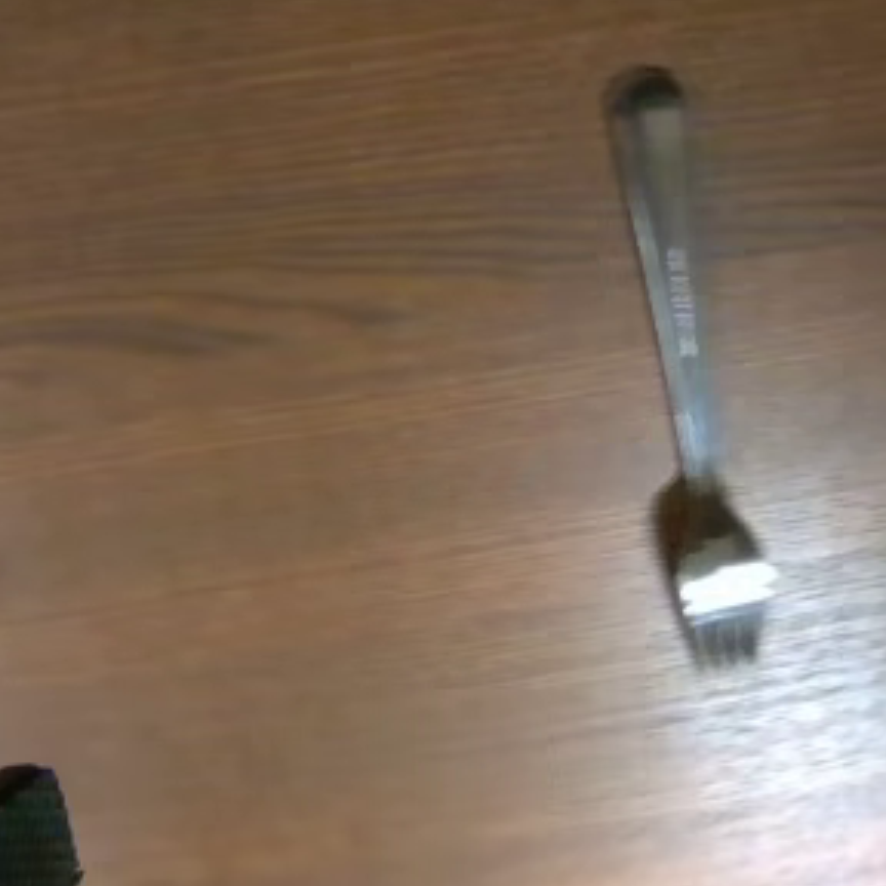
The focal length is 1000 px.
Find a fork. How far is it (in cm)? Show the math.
Location: (721, 573)
Edge pixels: (624, 74), (737, 660)
Span in pixels = √((737 − 624)² + (660 − 74)²) = 597 px
Physical span ≈ 18.6 cm
Depth = focal length × physical span / span in pixels = 1000 × 18.6 / 597 = 31.2 cm
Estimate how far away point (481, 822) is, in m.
0.346
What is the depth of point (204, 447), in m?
0.286
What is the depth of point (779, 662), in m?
0.333
